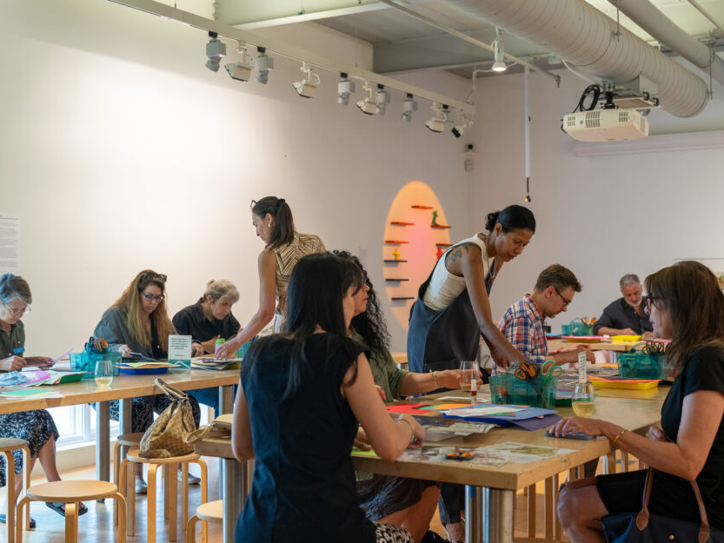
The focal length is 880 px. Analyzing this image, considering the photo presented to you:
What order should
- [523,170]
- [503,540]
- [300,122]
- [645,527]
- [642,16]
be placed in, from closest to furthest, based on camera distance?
[503,540] → [645,527] → [642,16] → [300,122] → [523,170]

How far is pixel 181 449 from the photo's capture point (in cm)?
383

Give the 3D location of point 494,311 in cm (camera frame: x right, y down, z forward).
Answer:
(161, 48, 1065)

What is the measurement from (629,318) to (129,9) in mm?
4818

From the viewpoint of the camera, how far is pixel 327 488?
198 cm

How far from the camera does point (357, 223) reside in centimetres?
862

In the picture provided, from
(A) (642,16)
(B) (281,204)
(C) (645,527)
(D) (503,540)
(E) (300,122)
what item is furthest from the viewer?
(E) (300,122)

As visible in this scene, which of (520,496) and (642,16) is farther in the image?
(642,16)

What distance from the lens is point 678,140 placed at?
9.53m

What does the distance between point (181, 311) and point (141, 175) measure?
1040mm

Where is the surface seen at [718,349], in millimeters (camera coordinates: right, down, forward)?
(942, 207, 2321)

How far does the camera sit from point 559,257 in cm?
1024

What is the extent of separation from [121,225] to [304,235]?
2128 millimetres

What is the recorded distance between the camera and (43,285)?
5.64 metres

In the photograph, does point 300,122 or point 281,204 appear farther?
point 300,122

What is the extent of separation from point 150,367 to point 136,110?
2525 millimetres

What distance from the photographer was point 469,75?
10.6 metres

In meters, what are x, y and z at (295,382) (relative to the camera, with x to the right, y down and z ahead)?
(-0.15, 0.25, 2.00)

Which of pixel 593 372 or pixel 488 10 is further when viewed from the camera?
pixel 488 10

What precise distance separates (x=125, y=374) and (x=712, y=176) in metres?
7.20

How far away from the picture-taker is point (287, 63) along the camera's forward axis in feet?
25.4

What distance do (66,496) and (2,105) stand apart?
9.72ft

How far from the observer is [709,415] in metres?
2.27
